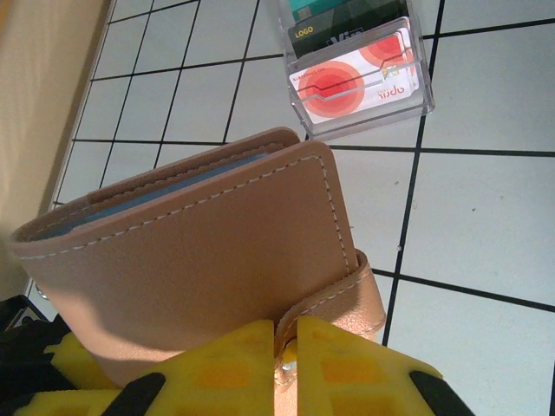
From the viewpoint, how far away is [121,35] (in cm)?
52.1

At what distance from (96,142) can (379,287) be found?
17.31 inches

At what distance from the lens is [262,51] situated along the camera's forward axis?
37.2 cm

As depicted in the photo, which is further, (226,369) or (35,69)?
(35,69)

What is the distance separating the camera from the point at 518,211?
9.00 inches

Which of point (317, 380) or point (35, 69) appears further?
point (35, 69)

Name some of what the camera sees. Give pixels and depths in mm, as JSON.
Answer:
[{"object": "card holder", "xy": [192, 251], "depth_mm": 74}]

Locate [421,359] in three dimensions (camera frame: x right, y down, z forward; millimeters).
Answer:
(101, 103, 238)

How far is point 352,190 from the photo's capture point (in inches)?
11.38

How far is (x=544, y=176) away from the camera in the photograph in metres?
0.226

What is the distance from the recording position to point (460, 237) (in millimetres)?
242

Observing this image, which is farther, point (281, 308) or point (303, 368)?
point (281, 308)

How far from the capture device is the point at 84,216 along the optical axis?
3.25 inches

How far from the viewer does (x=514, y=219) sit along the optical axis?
9.00 inches

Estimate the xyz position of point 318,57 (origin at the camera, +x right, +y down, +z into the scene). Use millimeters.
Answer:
(32, -120, 265)

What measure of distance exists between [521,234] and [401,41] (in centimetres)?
15.5

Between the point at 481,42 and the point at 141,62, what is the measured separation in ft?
1.375
